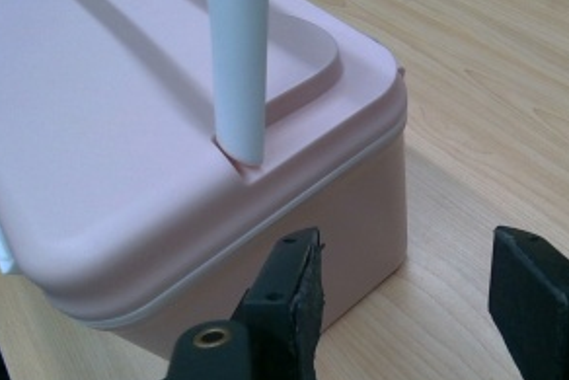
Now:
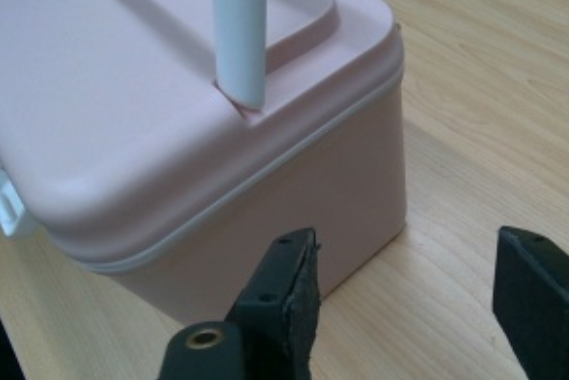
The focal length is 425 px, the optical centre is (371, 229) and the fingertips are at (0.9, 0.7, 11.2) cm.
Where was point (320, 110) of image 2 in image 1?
[320, 163]
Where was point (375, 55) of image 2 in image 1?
[377, 107]
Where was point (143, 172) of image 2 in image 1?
[140, 232]
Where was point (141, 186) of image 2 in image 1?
[138, 246]
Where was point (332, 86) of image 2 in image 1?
[332, 140]
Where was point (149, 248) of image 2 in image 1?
[147, 303]
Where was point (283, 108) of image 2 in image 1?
[282, 164]
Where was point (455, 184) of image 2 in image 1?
[456, 215]
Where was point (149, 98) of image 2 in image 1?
[146, 153]
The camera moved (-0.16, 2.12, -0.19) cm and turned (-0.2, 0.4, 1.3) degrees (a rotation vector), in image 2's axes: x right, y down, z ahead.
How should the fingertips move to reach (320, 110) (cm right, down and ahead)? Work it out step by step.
In image 1: (320, 163)
Lens distortion: small
Corrected for the turn = (320, 163) rotated by (0.2, -0.4, -1.3) degrees = (315, 163)
Shift in y = 163 − 110 = 53 px
Pixels from centre = 163 − 229 = -66 px
Depth = (focal length × move down − pixels from centre × move ahead) ÷ shift = (425 × 2.12 − (-66) × (-0.19)) ÷ 53 = (901 − 12.54) ÷ 53 = 888.46 ÷ 53 = 16.8 cm
Right of the camera = (x − centre x) × depth ÷ focal length = (320 − 371) × 16.8 ÷ 425 = -2.0 cm
Down from the camera = (y − centre y) × depth ÷ focal length = (110 − 229) × 16.8 ÷ 425 = -4.7 cm
Offset = (right, down, depth) − fingertips = (-2.0, -4.7, 16.8) − (0.9, 0.7, 11.2) = (-2.9, -5.4, 5.6) cm
Is that point where the fingertips would close? no
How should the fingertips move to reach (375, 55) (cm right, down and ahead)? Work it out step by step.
In image 1: (377, 107)
Lens distortion: small
Corrected for the turn = (377, 107) rotated by (0.2, -0.4, -1.3) degrees = (371, 105)
Shift in y = 105 − 55 = 50 px
Pixels from centre = 105 − 229 = -124 px
Depth = (focal length × move down − pixels from centre × move ahead) ÷ shift = (425 × 2.12 − (-124) × (-0.19)) ÷ 50 = (901 − 23.56) ÷ 50 = 877.44 ÷ 50 = 17.5 cm
Right of the camera = (x − centre x) × depth ÷ focal length = (375 − 371) × 17.5 ÷ 425 = 0.2 cm
Down from the camera = (y − centre y) × depth ÷ focal length = (55 − 229) × 17.5 ÷ 425 = -7.2 cm
Offset = (right, down, depth) − fingertips = (0.2, -7.2, 17.5) − (0.9, 0.7, 11.2) = (-0.7, -7.9, 6.3) cm
Is that point where the fingertips would close? no
